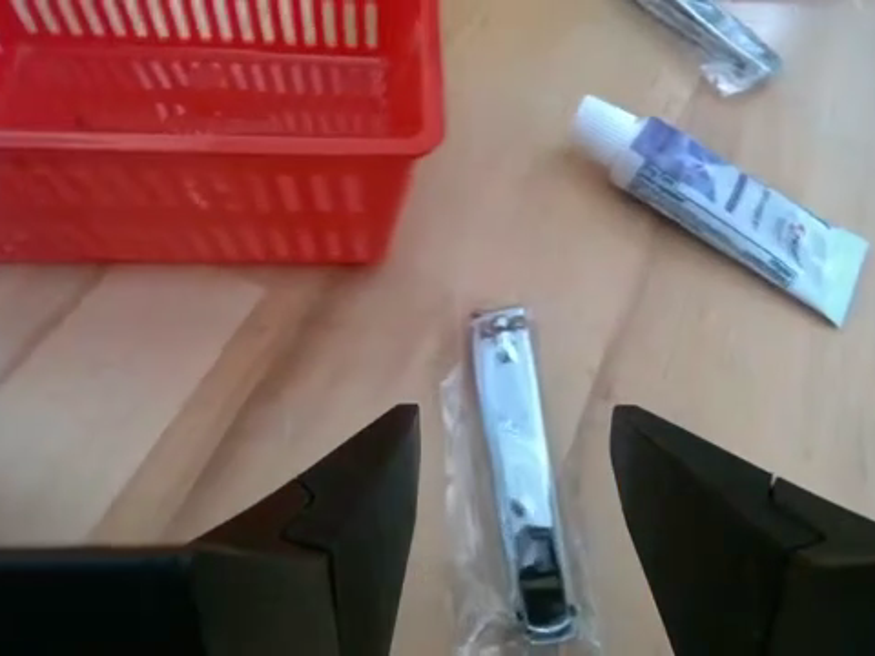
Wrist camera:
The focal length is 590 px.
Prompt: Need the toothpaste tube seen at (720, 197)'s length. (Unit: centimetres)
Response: About 10.2 cm.

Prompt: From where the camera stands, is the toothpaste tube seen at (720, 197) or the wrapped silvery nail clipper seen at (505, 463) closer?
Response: Should be the wrapped silvery nail clipper.

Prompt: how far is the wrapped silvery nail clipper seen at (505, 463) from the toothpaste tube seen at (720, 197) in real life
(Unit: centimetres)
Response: My estimate is 10.6 cm.

